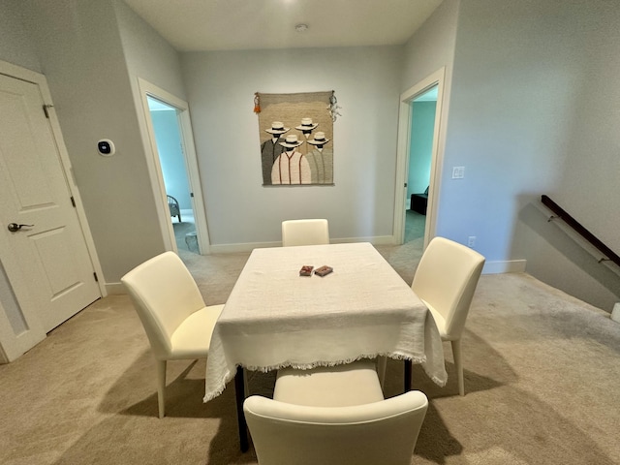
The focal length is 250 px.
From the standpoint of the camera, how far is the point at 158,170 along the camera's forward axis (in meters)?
2.38

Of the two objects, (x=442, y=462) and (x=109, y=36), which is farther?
(x=109, y=36)

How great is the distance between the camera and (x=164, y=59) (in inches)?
103

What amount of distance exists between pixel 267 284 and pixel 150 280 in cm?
57

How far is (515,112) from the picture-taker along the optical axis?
7.61 feet

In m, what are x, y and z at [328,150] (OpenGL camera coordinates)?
(0.26, 1.11, -3.31)

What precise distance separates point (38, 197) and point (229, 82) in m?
2.25

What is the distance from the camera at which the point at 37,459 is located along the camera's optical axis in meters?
1.12

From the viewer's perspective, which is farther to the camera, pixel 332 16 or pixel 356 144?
pixel 356 144

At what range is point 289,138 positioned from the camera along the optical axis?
3.23 meters

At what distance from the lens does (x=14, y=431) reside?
1.25 m

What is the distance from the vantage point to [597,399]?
130cm

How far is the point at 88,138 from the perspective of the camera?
7.08 ft

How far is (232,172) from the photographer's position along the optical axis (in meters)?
3.35

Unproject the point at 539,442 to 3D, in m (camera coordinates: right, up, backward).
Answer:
(1.05, -0.96, -1.12)

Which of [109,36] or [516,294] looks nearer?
[109,36]

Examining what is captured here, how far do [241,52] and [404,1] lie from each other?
185 cm

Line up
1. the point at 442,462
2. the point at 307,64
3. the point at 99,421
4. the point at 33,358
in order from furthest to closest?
the point at 307,64
the point at 33,358
the point at 99,421
the point at 442,462

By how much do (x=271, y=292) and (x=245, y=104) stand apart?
9.34 feet

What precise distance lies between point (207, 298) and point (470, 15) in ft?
11.2

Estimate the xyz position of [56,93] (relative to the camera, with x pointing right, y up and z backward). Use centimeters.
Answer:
(-213, 117, -206)

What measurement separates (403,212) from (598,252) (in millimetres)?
1939

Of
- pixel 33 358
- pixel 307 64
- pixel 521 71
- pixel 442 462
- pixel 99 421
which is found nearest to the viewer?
pixel 442 462
